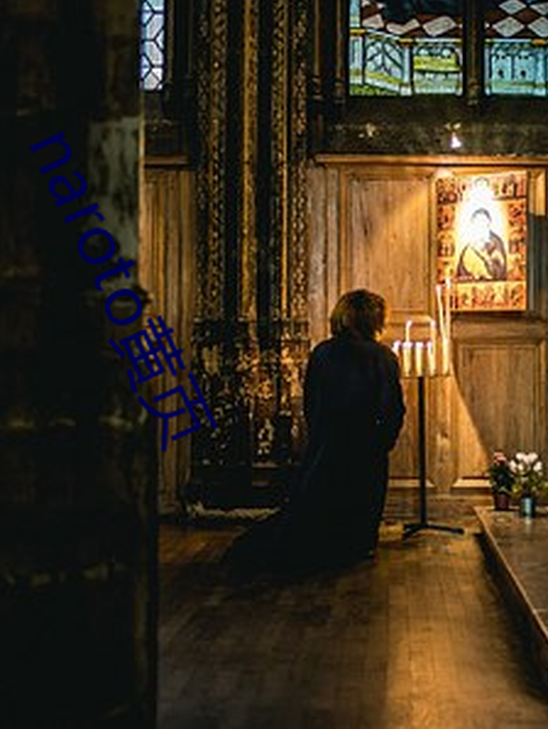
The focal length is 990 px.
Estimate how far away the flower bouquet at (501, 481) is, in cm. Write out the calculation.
Endpoints: (496, 452), (508, 509)
Actual size ≈ 34.2 cm
Size in pixels = sqrt((508 - 496)^2 + (509 - 452)^2) = 58 px
Depth = focal length * actual size / size in pixels = 990 * 34.2 / 58 = 583.8 cm
